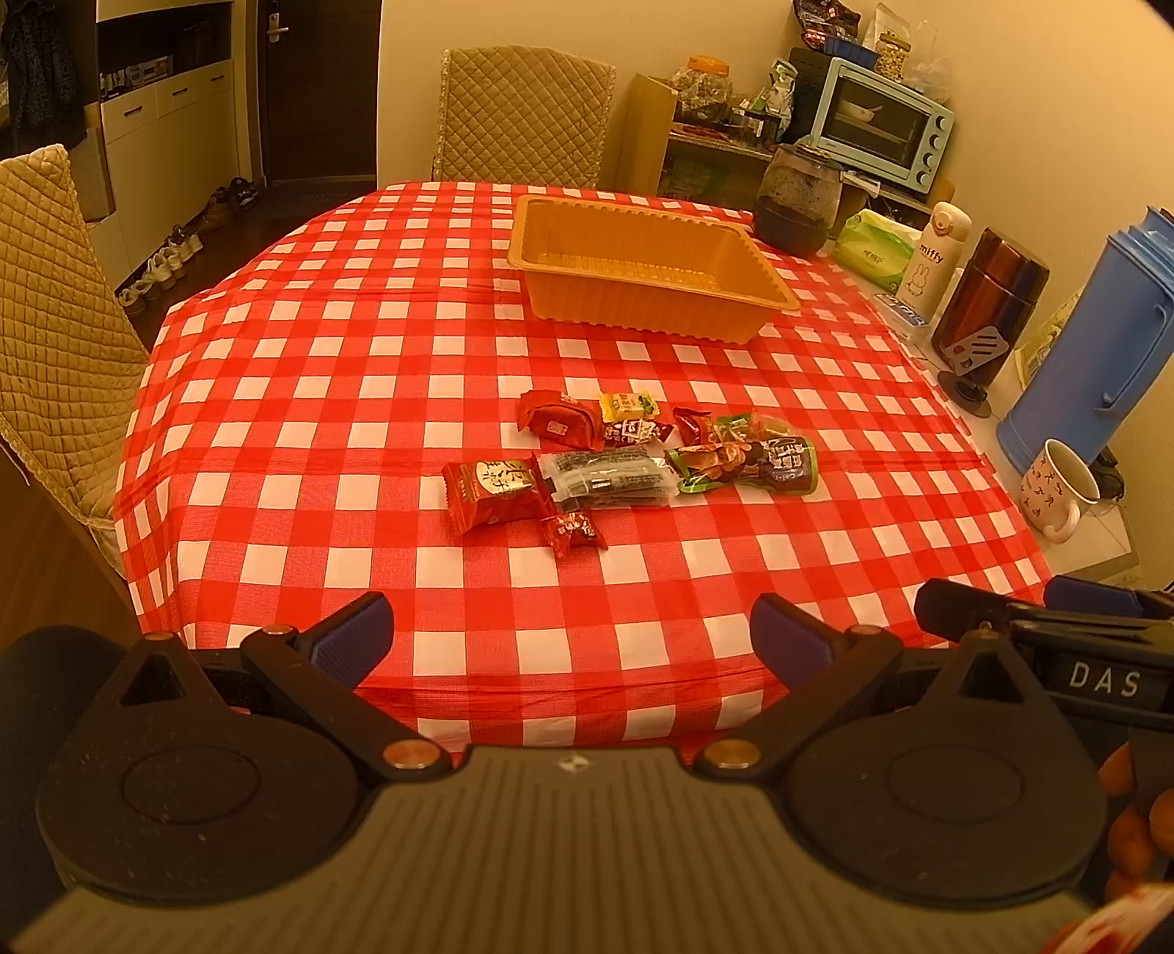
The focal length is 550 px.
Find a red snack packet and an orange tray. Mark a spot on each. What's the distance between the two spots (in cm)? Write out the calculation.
Red snack packet: at (560, 419), depth ≈ 38.4 cm
Orange tray: at (601, 253), depth ≈ 61.3 cm
Gap across the image ≈ 22.0 cm
Depth gap = 61.3 - 38.4 = 22.9 cm
Distance = √(gap across the image² + depth gap²) = √(22.0² + 22.9²) = 31.8 cm
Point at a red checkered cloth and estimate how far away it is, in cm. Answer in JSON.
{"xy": [307, 395], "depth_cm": 39.3}
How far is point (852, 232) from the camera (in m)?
0.747
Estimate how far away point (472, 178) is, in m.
1.246
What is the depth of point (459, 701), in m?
0.258
